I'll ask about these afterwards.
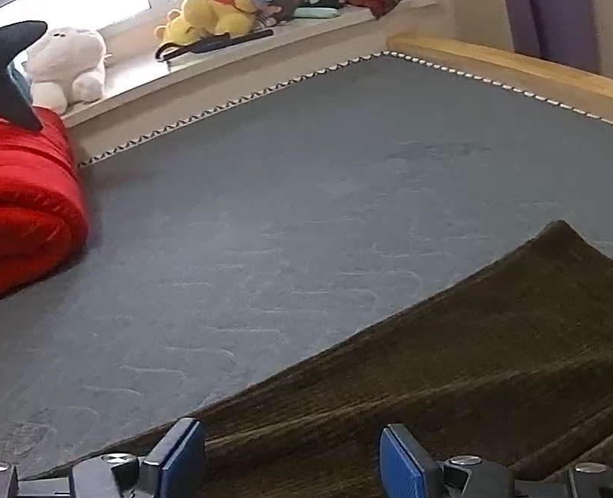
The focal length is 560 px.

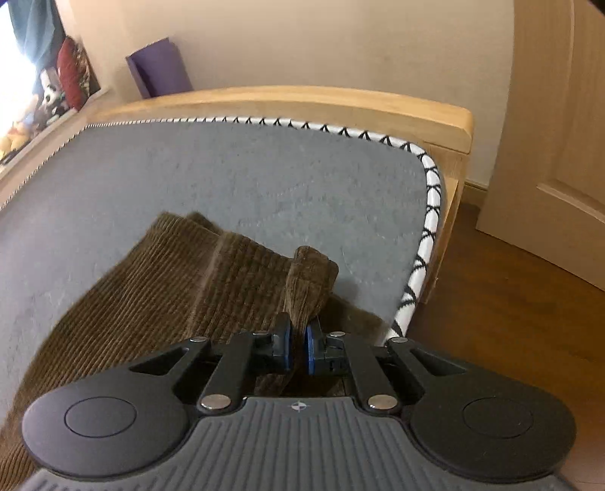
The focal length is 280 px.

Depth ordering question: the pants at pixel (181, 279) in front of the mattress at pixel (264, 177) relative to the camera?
Yes

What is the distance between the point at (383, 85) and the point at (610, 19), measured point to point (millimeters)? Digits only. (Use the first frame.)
556

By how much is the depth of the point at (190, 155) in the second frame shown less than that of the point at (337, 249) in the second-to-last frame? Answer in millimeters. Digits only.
227

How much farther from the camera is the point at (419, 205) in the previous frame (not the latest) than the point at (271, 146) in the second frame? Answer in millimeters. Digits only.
302

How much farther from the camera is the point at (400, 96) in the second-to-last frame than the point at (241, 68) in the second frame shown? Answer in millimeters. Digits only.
210

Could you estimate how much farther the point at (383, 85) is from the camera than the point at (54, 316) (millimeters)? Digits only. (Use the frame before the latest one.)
475

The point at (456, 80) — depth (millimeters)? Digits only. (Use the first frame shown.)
1055

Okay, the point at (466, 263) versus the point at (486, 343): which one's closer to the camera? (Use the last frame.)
point at (486, 343)

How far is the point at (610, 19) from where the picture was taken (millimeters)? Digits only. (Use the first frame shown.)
1071

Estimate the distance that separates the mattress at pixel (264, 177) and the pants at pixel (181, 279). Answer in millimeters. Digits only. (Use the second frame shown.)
142

